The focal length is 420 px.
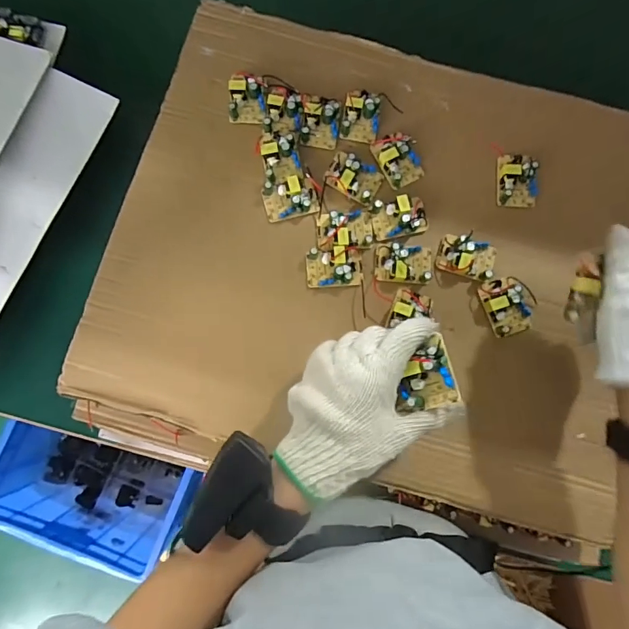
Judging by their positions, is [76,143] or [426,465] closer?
[426,465]

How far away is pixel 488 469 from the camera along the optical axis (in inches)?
14.36

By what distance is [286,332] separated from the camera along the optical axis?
1.572 ft

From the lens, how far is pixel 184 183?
0.420 meters

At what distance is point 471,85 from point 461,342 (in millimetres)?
249

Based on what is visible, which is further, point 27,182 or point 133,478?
point 133,478

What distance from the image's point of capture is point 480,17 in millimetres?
634

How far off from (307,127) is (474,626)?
39.7cm

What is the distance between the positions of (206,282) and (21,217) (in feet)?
0.664

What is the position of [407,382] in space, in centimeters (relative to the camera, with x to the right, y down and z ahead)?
(6.8, 5.0, 31.0)

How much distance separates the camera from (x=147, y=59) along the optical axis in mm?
684

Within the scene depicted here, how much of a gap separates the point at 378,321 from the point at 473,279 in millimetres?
97

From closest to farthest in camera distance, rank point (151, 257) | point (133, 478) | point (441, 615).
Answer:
point (441, 615)
point (151, 257)
point (133, 478)

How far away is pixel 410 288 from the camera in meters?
0.396

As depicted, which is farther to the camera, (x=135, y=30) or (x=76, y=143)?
(x=135, y=30)

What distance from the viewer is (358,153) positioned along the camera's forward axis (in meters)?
0.414

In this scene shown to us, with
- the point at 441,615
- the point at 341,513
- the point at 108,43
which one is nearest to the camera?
the point at 441,615

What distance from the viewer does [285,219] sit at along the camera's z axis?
0.396 meters

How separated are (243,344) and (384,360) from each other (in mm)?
203

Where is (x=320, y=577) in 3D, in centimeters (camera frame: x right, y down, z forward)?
(0.4, 15.1, 24.2)

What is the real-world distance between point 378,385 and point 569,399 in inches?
8.32

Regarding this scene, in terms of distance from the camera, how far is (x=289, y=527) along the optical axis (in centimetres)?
28.9

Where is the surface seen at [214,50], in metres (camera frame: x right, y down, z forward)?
(-0.100, -0.265, 0.422)
